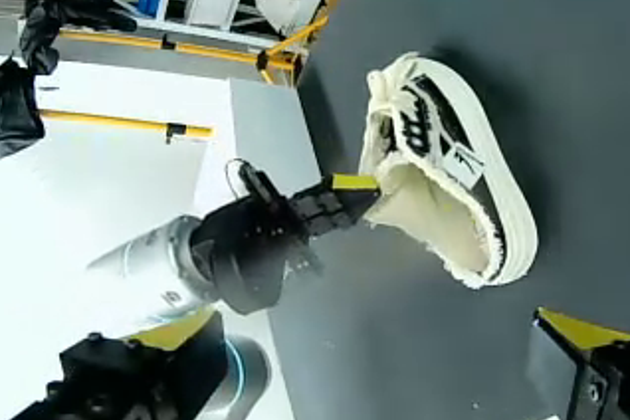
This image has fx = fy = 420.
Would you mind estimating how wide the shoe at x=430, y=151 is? approximately 12.4 centimeters
